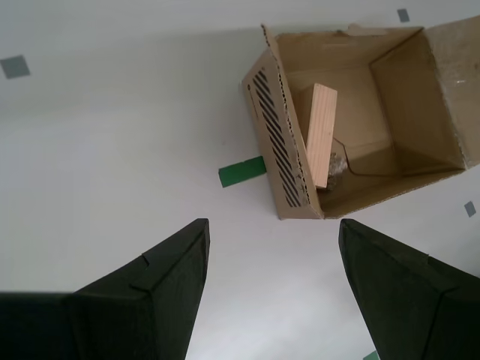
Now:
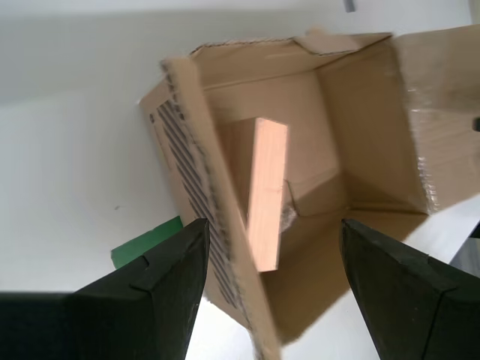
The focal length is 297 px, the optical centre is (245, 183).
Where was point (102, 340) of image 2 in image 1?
on the gripper
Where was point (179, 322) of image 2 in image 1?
on the gripper
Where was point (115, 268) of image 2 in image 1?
[219, 183]
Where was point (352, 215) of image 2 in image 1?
[402, 181]
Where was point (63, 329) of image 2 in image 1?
on the gripper
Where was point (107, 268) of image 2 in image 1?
[215, 180]
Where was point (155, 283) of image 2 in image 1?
on the gripper
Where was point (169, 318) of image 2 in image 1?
on the gripper
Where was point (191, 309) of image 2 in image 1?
on the gripper
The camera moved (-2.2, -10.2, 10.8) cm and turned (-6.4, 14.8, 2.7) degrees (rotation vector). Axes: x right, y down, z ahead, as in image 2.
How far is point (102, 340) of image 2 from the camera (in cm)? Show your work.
Same point in image 1: it moves with the camera, so can't triangulate
Depth ≈ 4.1 cm
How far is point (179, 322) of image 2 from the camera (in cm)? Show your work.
Same point in image 1: it moves with the camera, so can't triangulate
Depth ≈ 7.3 cm
